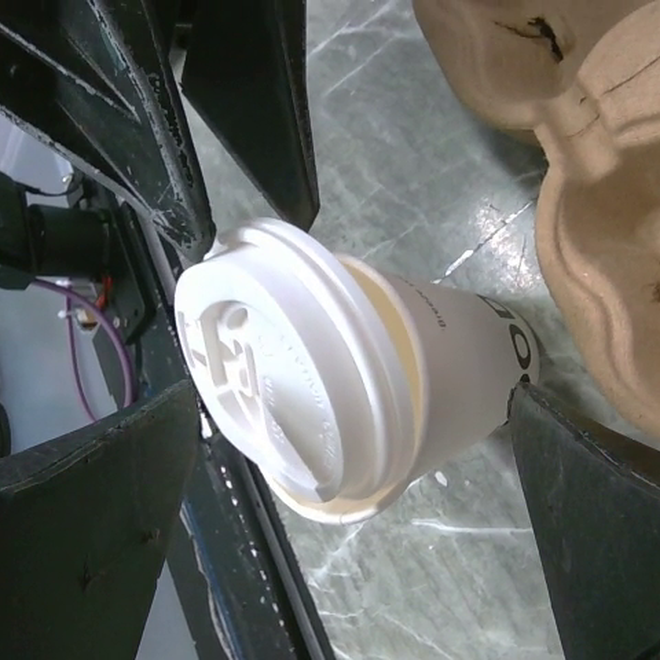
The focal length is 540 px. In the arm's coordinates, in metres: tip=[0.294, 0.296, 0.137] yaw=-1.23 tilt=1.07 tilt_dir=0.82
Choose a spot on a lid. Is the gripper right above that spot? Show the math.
Lid: at (290, 356)
Going straight down, the gripper lands at: (353, 394)
Error right in the picture ≈ 0.000 m
Error up in the picture ≈ 0.011 m
Picture right, in the arm's axes = (cos(yaw), sin(yaw)) = (cos(-1.23), sin(-1.23)) = (0.334, -0.942)
Picture up, in the arm's axes = (-sin(yaw), cos(yaw)) = (0.942, 0.334)
Move = error right · picture right + error up · picture up = 0.000 · (0.334, -0.942) + 0.011 · (0.942, 0.334) = (0.010, 0.004) m
Target = tip + move = (0.294, 0.296) + (0.010, 0.004) = (0.304, 0.300) m
Length of the move = √(0.010² + 0.004²) = 0.011 m
Lined up (within 0.02 m)? 0.011 < 0.02, so yes
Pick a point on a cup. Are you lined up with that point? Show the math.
Cup: at (349, 374)
Going straight down, the gripper lands at: (353, 394)
Error right in the picture ≈ 0.013 m
Error up in the picture ≈ 0.007 m
Picture right, in the arm's axes = (cos(yaw), sin(yaw)) = (cos(-1.23), sin(-1.23)) = (0.334, -0.942)
Picture up, in the arm's axes = (-sin(yaw), cos(yaw)) = (0.942, 0.334)
Move = error right · picture right + error up · picture up = 0.013 · (0.334, -0.942) + 0.007 · (0.942, 0.334) = (0.011, -0.010) m
Target = tip + move = (0.294, 0.296) + (0.011, -0.010) = (0.305, 0.286) m
Length of the move = √(0.011² + (-0.010)²) = 0.015 m
Lined up (within 0.02 m)? 0.015 < 0.02, so yes
